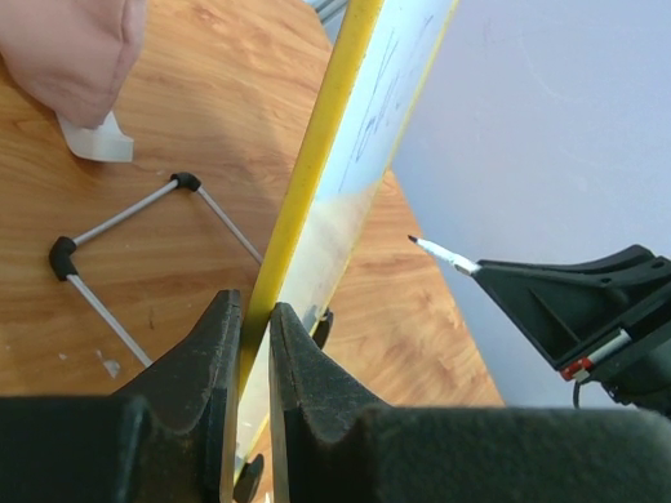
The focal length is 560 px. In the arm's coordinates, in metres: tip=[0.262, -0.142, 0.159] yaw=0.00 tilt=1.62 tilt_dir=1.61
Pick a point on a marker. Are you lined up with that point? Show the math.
Marker: at (466, 266)
Spot straight below the gripper: (255, 309)
Error right in the image ≈ 0.229 m
Error up in the image ≈ 0.172 m
Image right, in the arm's axes = (cos(yaw), sin(yaw)) = (cos(0.00), sin(0.00)) = (1.000, 0.000)
Image up, in the arm's axes = (-sin(yaw), cos(yaw)) = (0.000, 1.000)
Move = error right × image right + error up × image up = 0.229 × (1.000, 0.000) + 0.172 × (0.000, 1.000) = (0.229, 0.172) m
New position = tip + move = (0.262, -0.142) + (0.229, 0.172) = (0.491, 0.030) m
Distance to move = √(0.229² + 0.172²) = 0.286 m
Lined up (within 0.02 m)? 0.286 ≥ 0.02, so no
